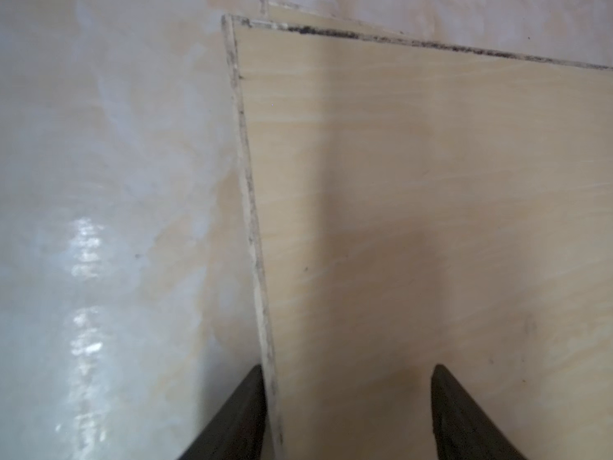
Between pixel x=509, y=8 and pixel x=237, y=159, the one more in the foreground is pixel x=237, y=159.
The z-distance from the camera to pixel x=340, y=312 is 3.9 in.
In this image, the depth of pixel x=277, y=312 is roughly 3.8 in.
